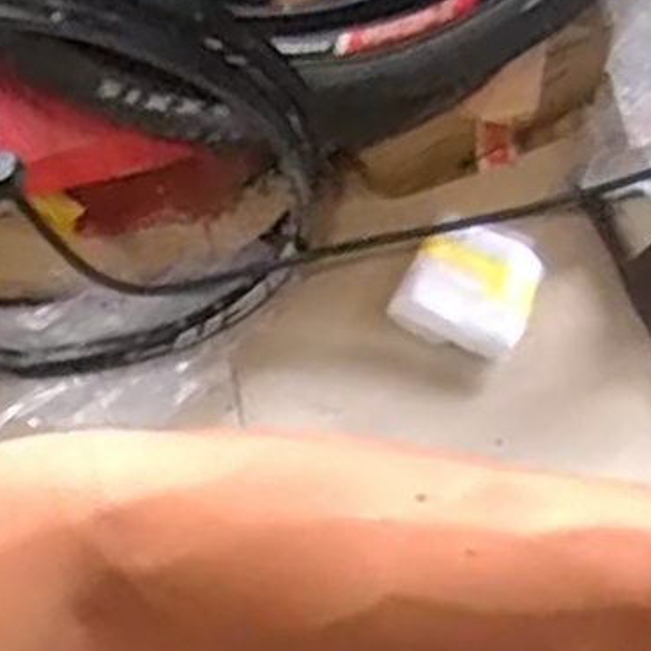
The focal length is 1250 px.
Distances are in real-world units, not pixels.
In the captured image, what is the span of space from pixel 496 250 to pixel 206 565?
108.7cm

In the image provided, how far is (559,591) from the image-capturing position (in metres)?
0.321

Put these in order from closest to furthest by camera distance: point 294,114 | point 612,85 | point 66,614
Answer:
point 66,614 → point 294,114 → point 612,85

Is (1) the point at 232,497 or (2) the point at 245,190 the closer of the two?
(1) the point at 232,497

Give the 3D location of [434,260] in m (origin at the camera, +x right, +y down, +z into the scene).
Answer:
(0.120, -0.071, 1.370)

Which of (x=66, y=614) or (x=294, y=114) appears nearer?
(x=66, y=614)

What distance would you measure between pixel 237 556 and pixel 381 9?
2.964 feet

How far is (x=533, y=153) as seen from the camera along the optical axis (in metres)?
1.431

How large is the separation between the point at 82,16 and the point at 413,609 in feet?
2.518

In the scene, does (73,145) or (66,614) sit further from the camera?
(73,145)

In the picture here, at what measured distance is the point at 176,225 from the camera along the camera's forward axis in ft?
4.721

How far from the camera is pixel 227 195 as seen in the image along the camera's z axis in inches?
56.14

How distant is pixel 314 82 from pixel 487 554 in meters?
0.900

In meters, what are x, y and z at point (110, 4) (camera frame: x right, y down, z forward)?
(-0.166, -0.249, 0.998)

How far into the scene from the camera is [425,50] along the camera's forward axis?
112.7 centimetres

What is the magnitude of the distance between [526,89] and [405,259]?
0.265m

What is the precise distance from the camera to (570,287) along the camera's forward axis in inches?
55.60

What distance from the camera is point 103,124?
1268 mm

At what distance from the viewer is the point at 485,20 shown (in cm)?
109.6

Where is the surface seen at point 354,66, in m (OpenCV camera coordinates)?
(0.028, -0.237, 1.154)

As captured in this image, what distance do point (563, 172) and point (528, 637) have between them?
113.7cm

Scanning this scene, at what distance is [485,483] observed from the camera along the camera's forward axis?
0.332 meters

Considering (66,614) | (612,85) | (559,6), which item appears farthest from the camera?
(612,85)
